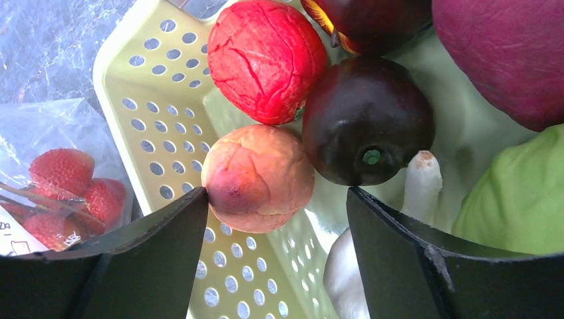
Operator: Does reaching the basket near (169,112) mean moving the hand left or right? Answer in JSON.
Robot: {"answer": "left"}
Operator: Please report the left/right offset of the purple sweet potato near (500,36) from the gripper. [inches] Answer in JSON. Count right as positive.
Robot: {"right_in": 2.7}
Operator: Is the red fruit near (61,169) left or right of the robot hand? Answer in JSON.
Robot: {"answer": "left"}
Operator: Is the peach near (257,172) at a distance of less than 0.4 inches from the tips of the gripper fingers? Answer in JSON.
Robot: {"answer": false}
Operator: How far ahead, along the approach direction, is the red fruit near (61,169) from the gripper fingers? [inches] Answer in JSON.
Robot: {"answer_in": 1.8}
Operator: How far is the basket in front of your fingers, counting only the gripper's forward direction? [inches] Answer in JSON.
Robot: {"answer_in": 2.6}
